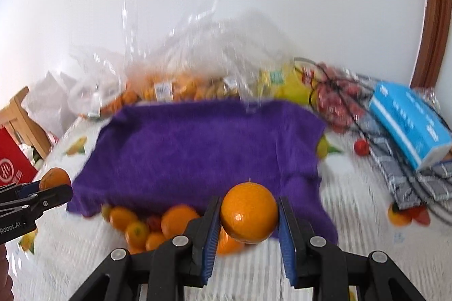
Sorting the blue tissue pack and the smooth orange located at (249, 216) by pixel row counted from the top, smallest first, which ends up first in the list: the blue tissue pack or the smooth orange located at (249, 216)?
the blue tissue pack
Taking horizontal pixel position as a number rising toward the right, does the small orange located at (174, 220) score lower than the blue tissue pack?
yes
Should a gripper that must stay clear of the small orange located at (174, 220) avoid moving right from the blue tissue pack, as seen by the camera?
no
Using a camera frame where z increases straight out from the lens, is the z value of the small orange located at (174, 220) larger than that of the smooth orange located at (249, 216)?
yes
